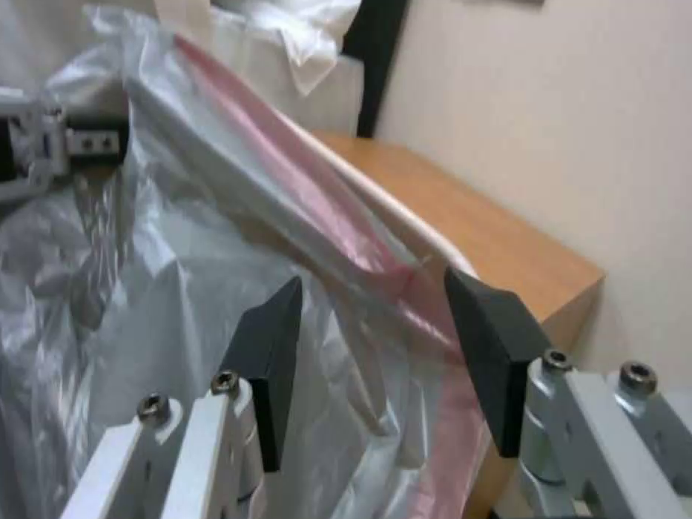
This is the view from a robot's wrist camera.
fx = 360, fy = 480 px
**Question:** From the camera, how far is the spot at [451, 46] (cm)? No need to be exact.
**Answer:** 66

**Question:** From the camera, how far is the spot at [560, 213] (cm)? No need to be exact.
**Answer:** 55

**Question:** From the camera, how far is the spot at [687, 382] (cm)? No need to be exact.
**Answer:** 46

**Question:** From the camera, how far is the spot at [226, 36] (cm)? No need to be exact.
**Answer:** 50

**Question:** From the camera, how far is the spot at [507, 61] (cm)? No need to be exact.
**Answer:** 59

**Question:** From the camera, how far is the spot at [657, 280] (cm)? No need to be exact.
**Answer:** 48

